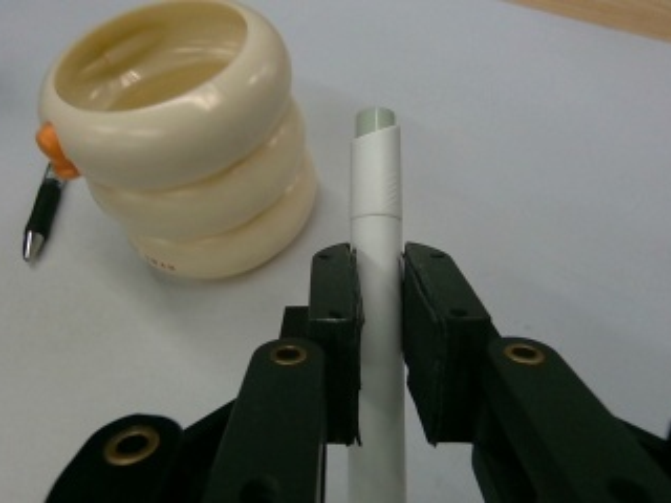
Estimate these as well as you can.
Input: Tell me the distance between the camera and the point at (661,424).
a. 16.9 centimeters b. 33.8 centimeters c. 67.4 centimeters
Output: a
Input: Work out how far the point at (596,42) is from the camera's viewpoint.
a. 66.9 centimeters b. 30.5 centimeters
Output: b
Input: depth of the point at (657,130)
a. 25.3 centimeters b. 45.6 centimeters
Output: a
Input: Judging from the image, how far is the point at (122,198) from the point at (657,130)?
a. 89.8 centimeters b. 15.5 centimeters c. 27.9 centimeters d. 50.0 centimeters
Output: c
